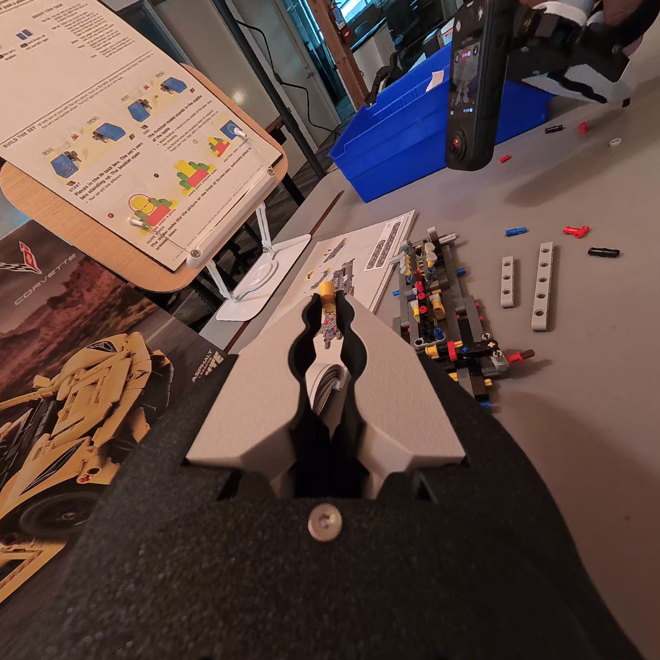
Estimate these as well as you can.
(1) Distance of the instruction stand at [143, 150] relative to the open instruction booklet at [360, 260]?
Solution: Approximately 34.8 centimetres.
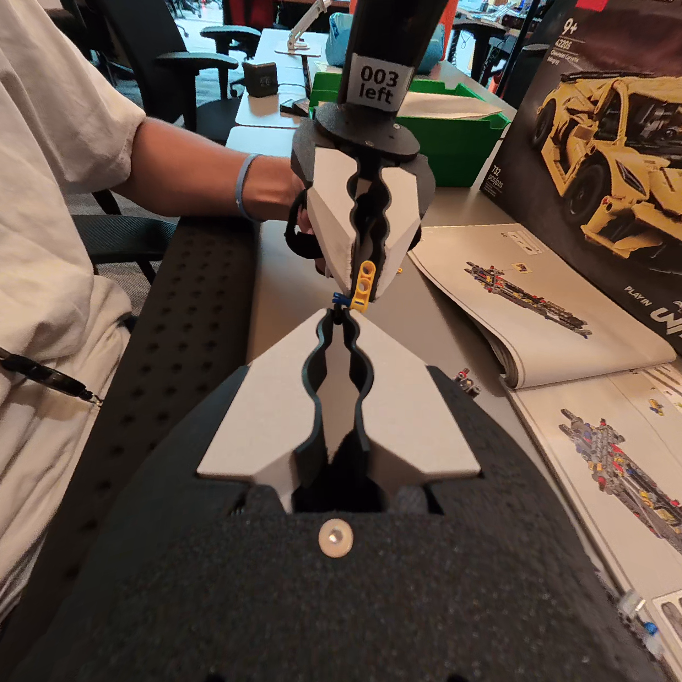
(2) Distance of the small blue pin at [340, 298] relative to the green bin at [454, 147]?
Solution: Approximately 45.9 centimetres.
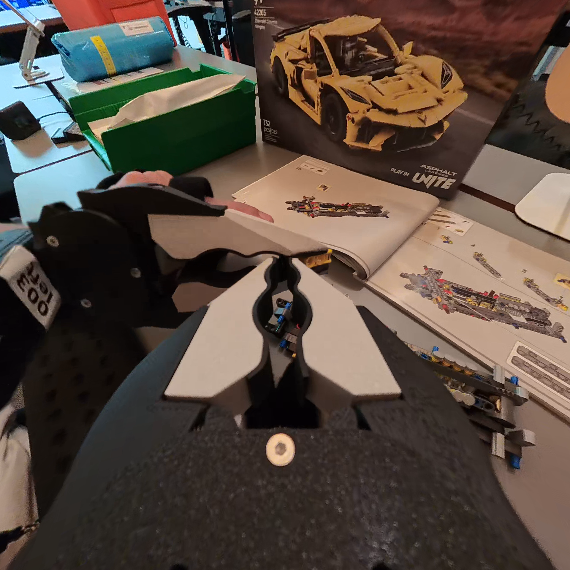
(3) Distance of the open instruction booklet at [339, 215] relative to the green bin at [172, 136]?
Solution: Approximately 31.0 centimetres.
